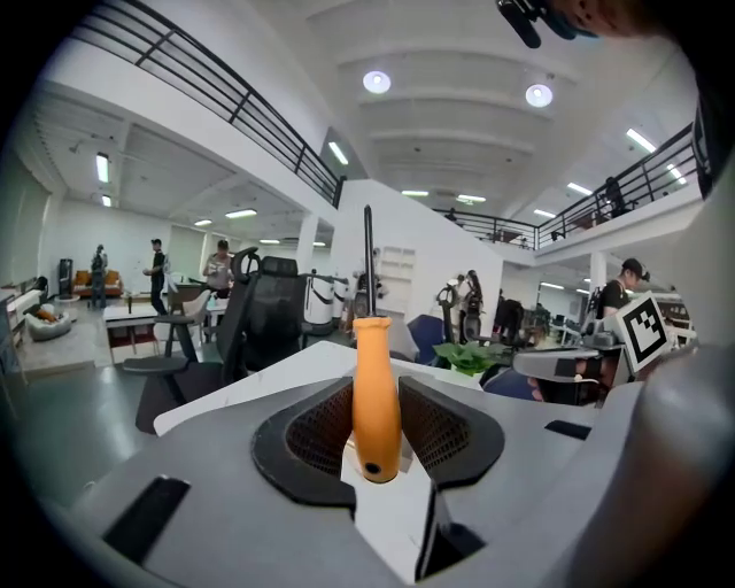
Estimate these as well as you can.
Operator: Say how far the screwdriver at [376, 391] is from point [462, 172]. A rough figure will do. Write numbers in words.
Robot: Seven hundred sixty-two centimetres.
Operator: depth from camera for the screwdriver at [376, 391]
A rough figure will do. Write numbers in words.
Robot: Eight centimetres.
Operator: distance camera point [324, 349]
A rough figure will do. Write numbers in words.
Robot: Seventy-one centimetres.
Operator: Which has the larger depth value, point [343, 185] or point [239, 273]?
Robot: Point [343, 185].
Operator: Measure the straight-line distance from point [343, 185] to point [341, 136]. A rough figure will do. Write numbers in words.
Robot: One hundred forty-three centimetres.
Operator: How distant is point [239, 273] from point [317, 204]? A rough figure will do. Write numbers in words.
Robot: Three hundred twenty-eight centimetres.
